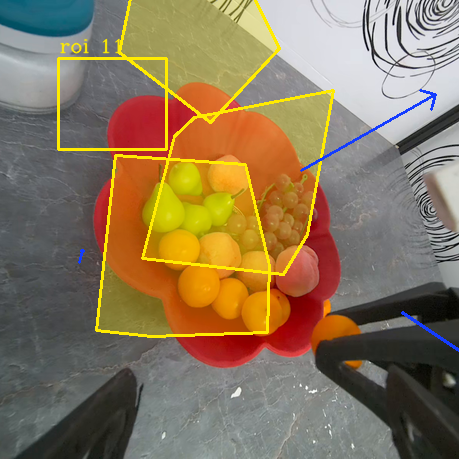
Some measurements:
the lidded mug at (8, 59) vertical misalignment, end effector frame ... Up by 106 mm.
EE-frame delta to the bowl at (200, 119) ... Left by 60 mm, up by 67 mm, forward by 224 mm.
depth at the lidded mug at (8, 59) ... 158 mm.
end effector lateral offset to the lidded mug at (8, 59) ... Left by 154 mm.
